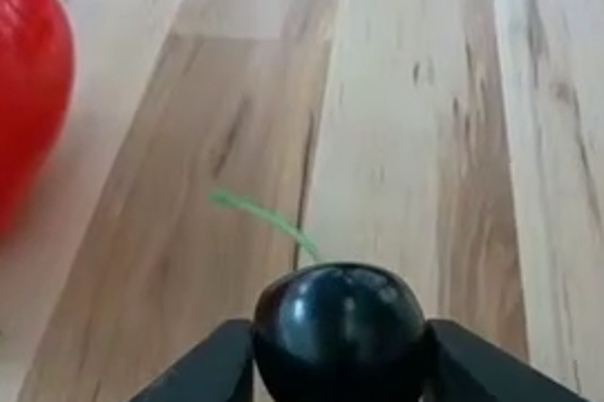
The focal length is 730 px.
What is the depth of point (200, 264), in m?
0.144
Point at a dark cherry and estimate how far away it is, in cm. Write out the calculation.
Location: (338, 353)
Endpoints: (267, 386), (423, 319)
Apparent span = sqrt((423 - 267)^2 + (386 - 319)^2) = 170 px
Physical span ≈ 2.3 cm
Distance = focal length * physical span / apparent span = 730 * 2.3 / 170 = 9.9 cm
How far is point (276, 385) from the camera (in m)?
0.099
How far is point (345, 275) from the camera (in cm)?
10.1
